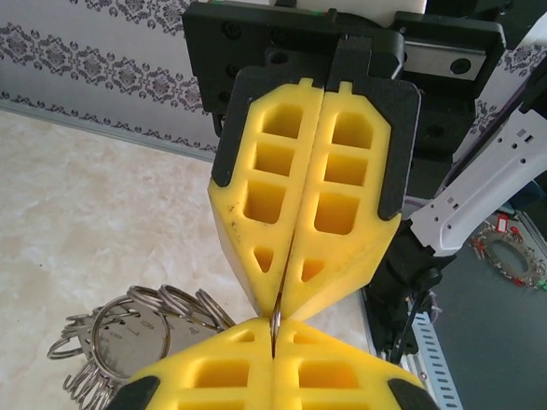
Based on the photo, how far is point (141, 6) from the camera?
22.60 inches

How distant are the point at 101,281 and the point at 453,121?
442 mm

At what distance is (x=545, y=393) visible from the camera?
0.569 meters

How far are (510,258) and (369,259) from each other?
2.789 ft

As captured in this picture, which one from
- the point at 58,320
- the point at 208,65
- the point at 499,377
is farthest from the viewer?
the point at 499,377

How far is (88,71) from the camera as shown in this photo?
645 mm

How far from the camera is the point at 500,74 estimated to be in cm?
67.9

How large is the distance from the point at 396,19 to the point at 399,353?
19.44 inches

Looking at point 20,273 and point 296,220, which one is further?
point 20,273

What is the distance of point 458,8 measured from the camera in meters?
0.174

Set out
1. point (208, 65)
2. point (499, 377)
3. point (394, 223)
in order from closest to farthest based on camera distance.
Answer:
point (394, 223), point (208, 65), point (499, 377)

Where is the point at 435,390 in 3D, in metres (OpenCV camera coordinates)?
(0.222, 0.254, 0.497)

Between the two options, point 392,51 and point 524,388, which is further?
point 524,388

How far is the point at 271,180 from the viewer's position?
0.319 ft

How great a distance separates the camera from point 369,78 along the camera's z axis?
10.4 centimetres

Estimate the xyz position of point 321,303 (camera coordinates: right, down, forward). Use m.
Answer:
(0.013, 0.026, 0.098)

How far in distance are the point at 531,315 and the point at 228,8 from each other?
2.645 ft

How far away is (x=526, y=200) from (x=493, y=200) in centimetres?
61.8

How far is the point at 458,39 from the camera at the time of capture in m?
0.118

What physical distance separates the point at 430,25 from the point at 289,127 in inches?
2.28

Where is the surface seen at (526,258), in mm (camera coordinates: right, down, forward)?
(559, 119, 807)

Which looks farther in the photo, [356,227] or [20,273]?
[20,273]

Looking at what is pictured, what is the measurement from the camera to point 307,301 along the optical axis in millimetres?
91
